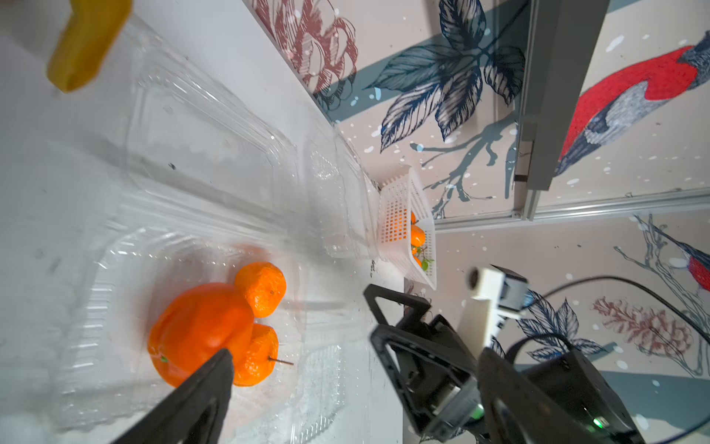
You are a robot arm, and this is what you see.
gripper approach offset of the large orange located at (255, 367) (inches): 4
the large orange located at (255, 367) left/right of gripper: left
